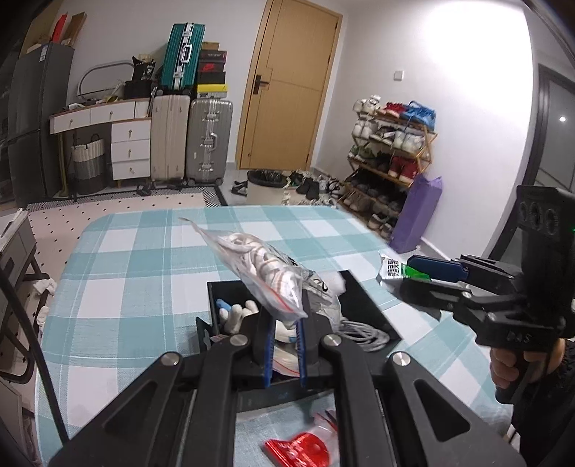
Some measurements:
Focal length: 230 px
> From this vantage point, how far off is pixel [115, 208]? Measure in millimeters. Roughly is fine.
Approximately 1217 mm
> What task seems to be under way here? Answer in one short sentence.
A gripper seems to be moving a small white and green item into or out of a bin.
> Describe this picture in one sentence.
A black gripper reaches in from the right over a table with a light blue checked cloth and an open black bin full of mixed items, in a room with suitcases, a wooden door and a shoe rack behind.
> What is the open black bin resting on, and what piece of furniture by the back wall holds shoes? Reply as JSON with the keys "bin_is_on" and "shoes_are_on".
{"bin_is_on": "checked tablecloth", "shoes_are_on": "wooden rack"}
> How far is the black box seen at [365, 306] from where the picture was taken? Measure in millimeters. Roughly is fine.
Approximately 244 mm
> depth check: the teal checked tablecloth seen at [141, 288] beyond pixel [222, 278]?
Nope
